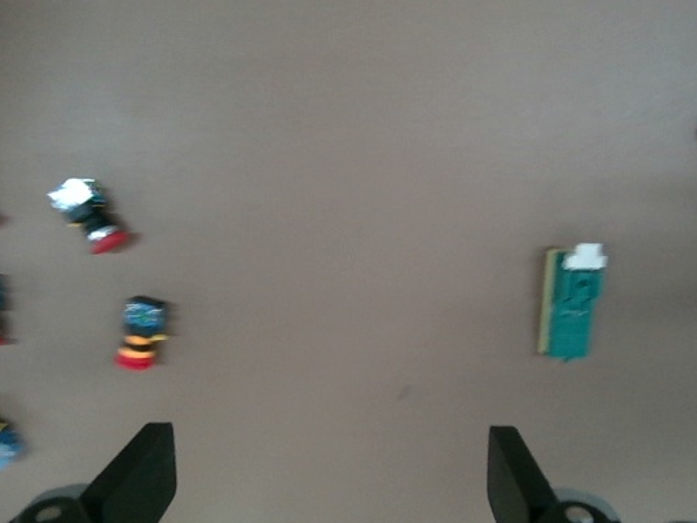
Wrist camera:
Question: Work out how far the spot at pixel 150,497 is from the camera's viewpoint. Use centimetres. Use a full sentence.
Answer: The z-distance from the camera to the spot at pixel 150,497 is 14 centimetres.

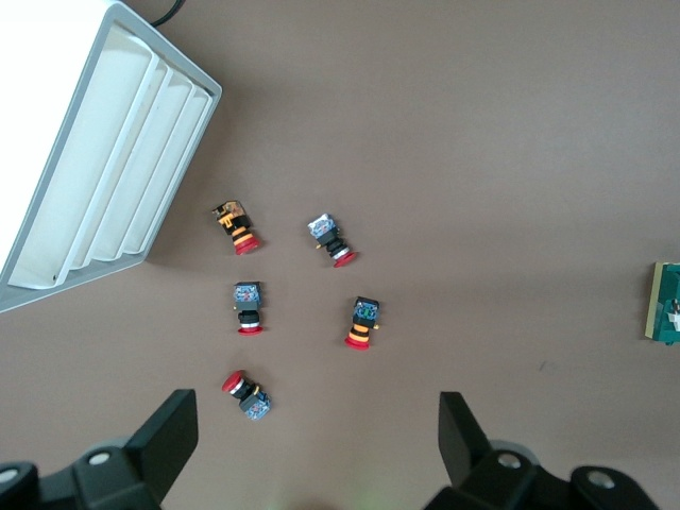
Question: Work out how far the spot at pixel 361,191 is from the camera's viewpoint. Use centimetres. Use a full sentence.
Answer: The z-distance from the camera to the spot at pixel 361,191 is 61 centimetres.

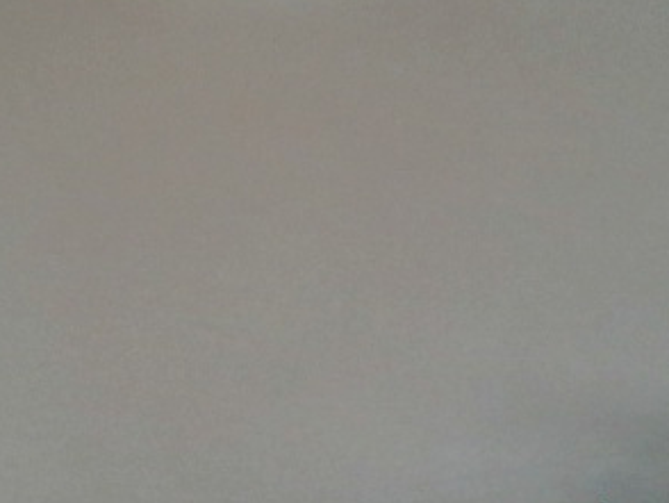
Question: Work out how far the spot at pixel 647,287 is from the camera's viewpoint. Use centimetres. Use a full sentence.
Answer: The z-distance from the camera to the spot at pixel 647,287 is 47 centimetres.

